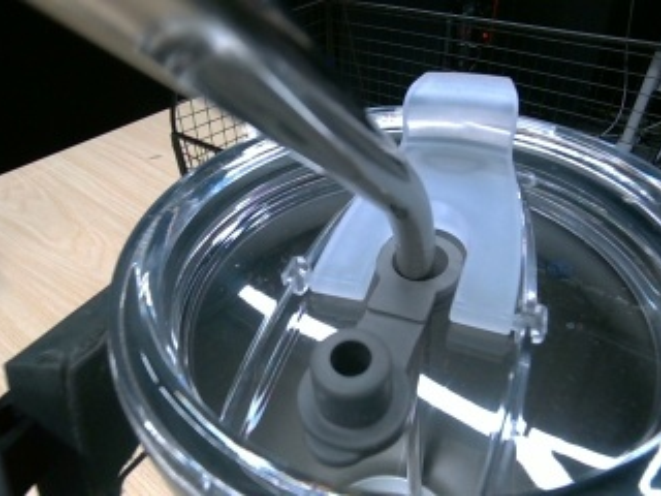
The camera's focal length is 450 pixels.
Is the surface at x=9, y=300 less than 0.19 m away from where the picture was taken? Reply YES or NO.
NO.
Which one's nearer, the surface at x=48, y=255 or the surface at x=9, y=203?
The surface at x=48, y=255.
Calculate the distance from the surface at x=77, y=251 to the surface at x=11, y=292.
About 0.059 m.
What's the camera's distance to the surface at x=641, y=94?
About 1.523 m.
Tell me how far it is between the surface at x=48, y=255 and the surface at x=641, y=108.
About 1.901 m.
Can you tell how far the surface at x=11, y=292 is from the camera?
About 0.382 m.
